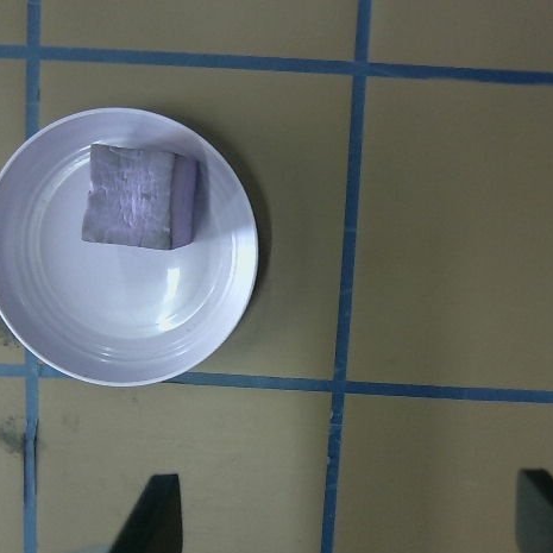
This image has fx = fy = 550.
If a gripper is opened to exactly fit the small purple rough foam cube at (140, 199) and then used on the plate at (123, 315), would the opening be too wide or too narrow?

too narrow

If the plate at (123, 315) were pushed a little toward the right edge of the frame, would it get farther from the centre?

no

